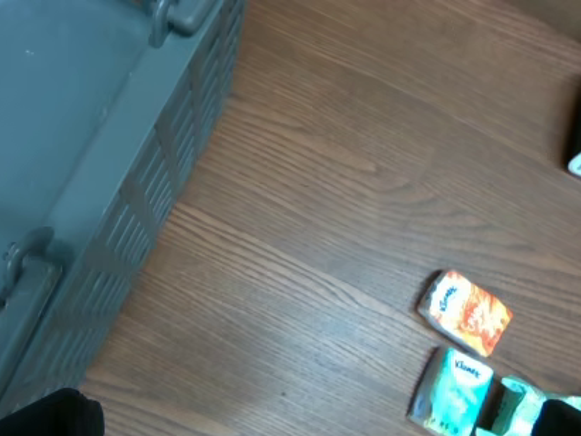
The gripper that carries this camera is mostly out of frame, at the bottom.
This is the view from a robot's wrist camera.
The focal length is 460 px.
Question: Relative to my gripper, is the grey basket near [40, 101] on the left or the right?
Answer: Left

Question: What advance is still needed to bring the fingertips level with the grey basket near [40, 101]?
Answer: 342 mm

